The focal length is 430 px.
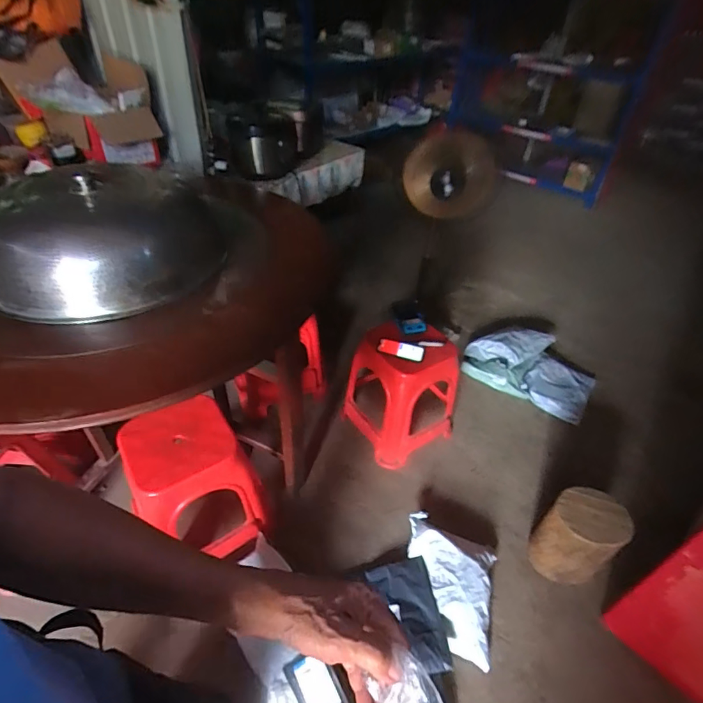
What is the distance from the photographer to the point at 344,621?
335 millimetres

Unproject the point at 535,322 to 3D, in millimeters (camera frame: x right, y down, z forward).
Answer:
(1091, -173, 2550)

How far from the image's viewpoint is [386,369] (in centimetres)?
154.0

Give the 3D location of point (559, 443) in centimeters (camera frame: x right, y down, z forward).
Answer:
(89.7, 39.6, 185.2)

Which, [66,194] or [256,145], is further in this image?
[256,145]

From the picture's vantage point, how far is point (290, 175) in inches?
96.95

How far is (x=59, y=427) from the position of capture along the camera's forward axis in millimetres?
819

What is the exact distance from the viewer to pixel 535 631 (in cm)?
127.8

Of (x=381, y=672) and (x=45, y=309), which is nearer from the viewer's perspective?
(x=381, y=672)

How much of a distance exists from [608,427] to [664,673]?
38.47 inches

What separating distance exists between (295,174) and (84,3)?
1114 millimetres

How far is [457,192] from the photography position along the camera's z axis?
182.3 centimetres

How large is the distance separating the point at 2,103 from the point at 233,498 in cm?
224.7

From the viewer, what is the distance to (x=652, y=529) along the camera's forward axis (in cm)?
146.8

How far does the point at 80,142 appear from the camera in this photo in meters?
1.76

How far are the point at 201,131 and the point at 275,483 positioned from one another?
153.8 cm

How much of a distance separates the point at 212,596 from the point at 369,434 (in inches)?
55.97

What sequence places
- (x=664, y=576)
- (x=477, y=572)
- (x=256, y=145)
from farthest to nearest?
(x=256, y=145), (x=477, y=572), (x=664, y=576)

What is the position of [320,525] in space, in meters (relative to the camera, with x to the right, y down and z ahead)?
(-0.112, 0.626, 1.549)

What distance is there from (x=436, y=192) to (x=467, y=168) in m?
0.17

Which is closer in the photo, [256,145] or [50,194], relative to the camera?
[50,194]

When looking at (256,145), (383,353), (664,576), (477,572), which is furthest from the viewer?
(256,145)

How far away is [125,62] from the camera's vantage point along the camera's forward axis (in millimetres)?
1846
